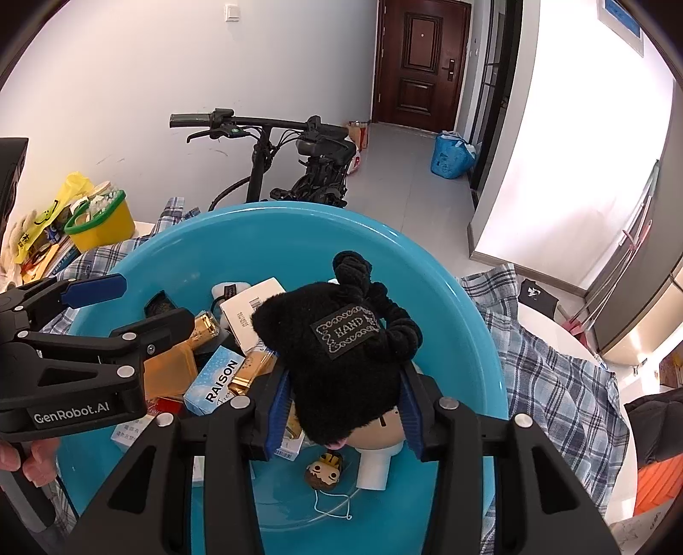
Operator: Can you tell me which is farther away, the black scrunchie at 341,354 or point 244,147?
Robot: Point 244,147
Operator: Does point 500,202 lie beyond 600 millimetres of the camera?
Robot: Yes
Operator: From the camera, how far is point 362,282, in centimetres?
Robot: ~11.2 centimetres
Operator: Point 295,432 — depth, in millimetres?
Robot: ~144 millimetres
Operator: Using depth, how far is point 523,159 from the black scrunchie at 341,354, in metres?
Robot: ~1.351 metres
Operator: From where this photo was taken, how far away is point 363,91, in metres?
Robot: ~2.596 metres
